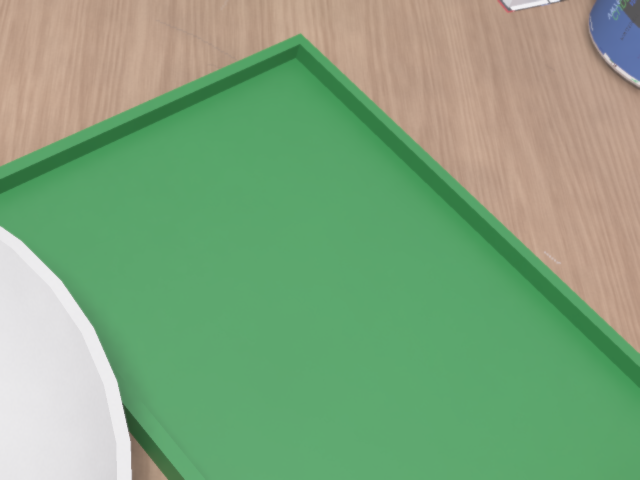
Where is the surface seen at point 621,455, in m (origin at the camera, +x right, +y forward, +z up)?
(0.090, 0.290, -0.065)

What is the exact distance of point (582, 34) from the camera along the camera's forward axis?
41.6 cm

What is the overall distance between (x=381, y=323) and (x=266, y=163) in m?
0.069

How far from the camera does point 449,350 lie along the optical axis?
11.70 inches

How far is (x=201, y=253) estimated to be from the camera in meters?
0.296

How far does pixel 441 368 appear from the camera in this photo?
0.960 feet

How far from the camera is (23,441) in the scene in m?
0.231

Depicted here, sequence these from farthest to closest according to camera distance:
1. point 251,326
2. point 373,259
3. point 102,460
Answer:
1. point 373,259
2. point 251,326
3. point 102,460

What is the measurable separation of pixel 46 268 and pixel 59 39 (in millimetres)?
136

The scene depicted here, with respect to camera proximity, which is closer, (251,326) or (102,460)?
(102,460)

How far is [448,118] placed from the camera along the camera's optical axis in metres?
0.364

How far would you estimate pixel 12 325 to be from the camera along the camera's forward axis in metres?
0.235

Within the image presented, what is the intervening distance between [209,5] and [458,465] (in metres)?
0.197

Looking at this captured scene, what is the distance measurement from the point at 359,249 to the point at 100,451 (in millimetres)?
124

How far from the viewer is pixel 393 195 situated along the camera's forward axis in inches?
12.98

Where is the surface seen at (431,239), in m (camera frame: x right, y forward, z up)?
(0.037, 0.322, 0.000)

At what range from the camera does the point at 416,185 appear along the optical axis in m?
0.335

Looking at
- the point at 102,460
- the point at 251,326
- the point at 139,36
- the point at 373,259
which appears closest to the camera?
the point at 102,460

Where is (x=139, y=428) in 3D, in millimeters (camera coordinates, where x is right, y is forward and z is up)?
(-47, 253, -49)

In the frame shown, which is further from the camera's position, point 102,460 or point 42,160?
point 42,160

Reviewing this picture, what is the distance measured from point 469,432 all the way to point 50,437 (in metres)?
0.120

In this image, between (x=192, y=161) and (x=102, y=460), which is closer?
(x=102, y=460)

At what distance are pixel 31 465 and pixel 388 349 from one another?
111 millimetres
